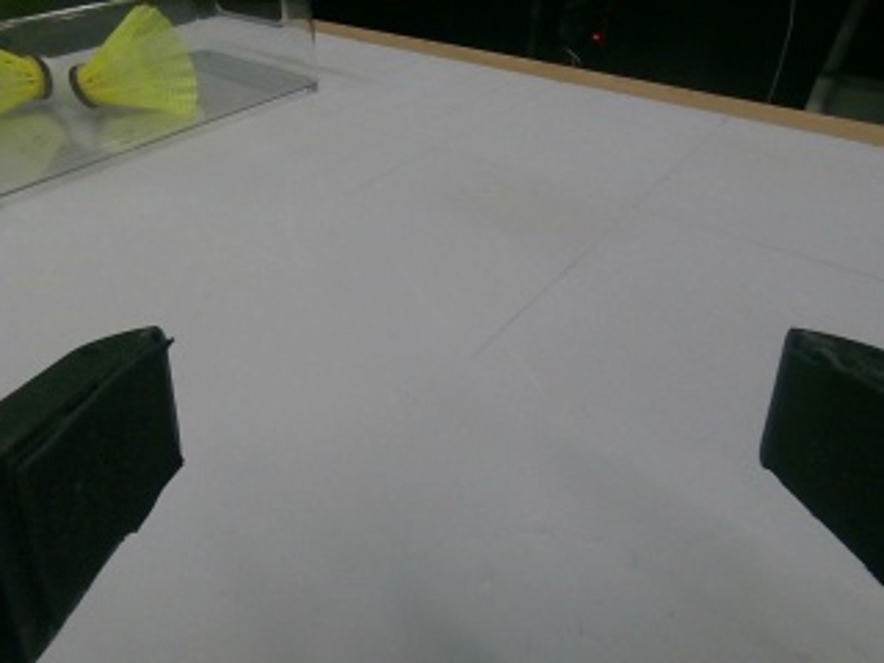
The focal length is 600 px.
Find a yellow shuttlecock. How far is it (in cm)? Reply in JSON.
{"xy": [136, 75], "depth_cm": 32.5}
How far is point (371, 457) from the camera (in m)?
0.176
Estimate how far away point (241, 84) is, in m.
0.380
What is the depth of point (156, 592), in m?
0.145
